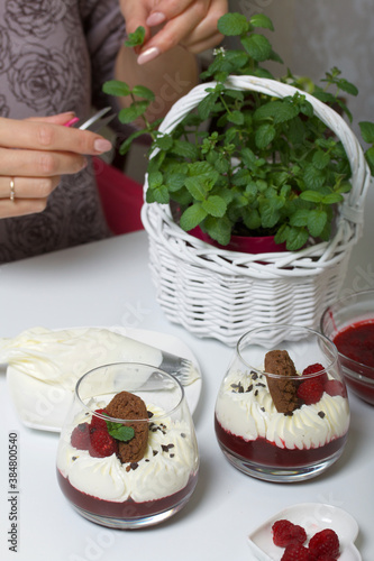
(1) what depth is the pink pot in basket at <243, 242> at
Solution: 91.8 centimetres
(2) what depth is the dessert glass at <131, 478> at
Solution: 69.4 centimetres
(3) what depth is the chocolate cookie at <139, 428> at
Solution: 69.1 centimetres
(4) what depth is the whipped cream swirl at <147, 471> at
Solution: 69.8 centimetres
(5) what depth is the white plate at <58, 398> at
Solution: 83.0 centimetres
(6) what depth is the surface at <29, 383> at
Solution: 83.9 centimetres
